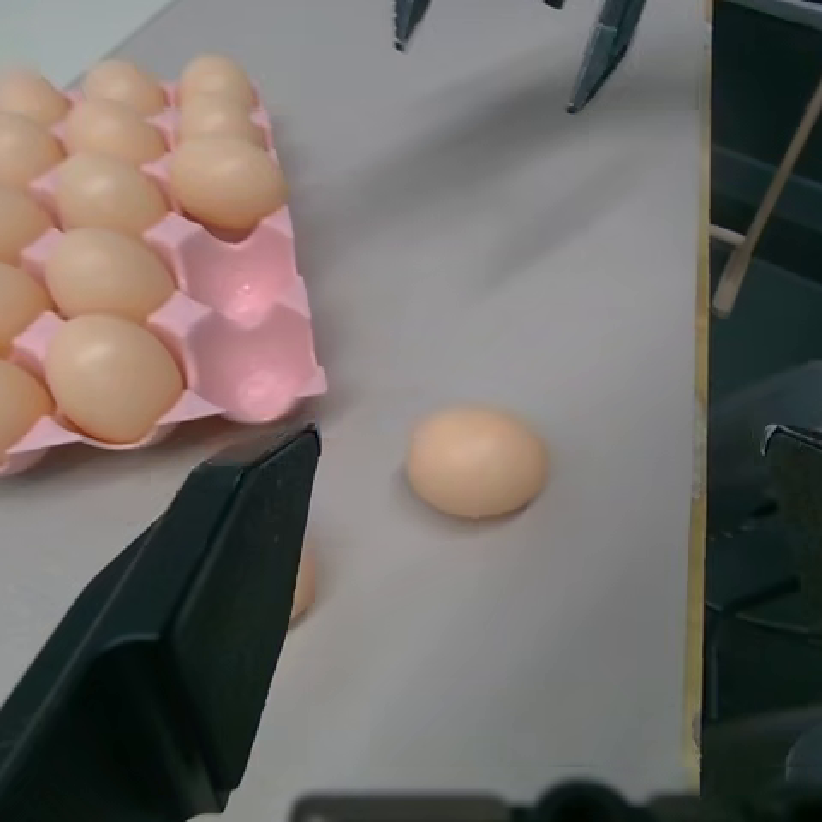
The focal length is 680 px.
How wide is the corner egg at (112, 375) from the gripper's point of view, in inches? 1.7 inches
